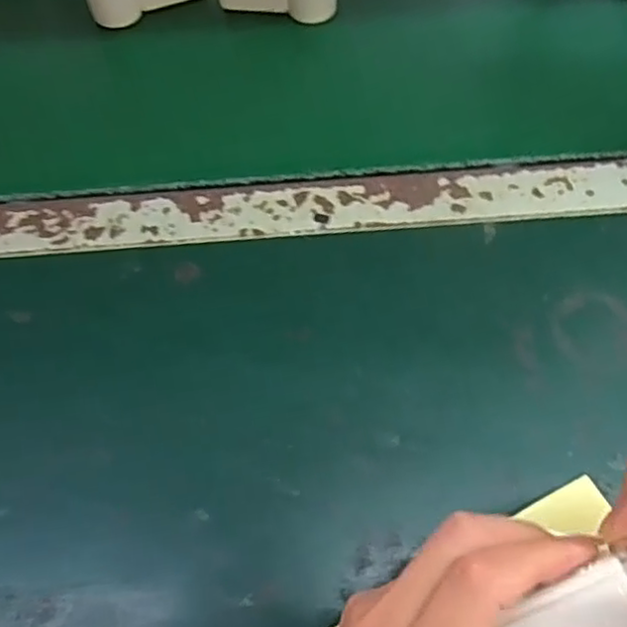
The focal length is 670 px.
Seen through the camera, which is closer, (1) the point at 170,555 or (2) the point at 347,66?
(1) the point at 170,555

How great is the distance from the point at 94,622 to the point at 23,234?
0.769 feet

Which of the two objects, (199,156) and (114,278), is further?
(199,156)

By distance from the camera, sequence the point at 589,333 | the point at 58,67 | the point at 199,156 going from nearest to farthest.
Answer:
the point at 589,333
the point at 58,67
the point at 199,156

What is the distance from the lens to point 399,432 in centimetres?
35.9

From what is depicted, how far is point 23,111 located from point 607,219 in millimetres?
452

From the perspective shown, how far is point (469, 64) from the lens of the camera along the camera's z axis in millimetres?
624

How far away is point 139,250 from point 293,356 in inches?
4.83

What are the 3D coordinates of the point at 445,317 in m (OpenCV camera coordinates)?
(0.076, 0.002, 0.386)

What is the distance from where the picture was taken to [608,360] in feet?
1.222

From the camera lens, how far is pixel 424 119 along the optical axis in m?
0.652

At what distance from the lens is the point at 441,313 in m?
0.388

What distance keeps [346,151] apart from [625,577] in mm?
502

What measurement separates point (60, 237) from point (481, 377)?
270mm

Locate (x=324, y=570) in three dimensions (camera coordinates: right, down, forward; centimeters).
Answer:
(0.5, 12.3, 33.1)

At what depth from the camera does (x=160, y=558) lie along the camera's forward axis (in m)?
0.333

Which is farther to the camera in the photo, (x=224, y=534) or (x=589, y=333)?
(x=589, y=333)

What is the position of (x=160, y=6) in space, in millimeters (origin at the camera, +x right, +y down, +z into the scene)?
(-124, -250, 531)

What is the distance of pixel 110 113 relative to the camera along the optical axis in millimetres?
568

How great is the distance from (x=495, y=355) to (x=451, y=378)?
0.096 ft

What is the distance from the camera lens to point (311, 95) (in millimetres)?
623

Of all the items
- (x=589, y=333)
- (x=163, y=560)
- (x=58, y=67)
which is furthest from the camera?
(x=58, y=67)

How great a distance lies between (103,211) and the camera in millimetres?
428
